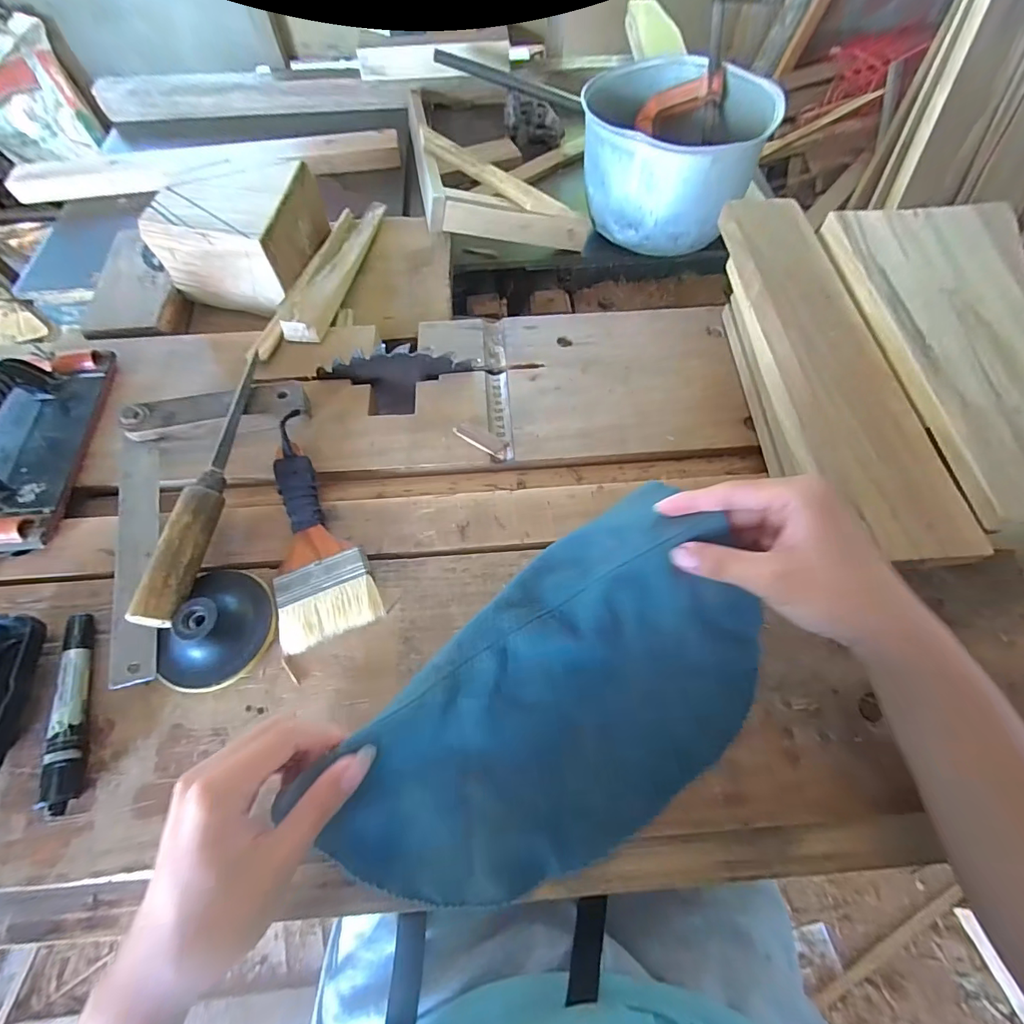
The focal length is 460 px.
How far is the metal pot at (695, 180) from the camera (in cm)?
62.1
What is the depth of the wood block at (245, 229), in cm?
53.4
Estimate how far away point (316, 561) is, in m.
0.36
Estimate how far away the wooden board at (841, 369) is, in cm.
37.0
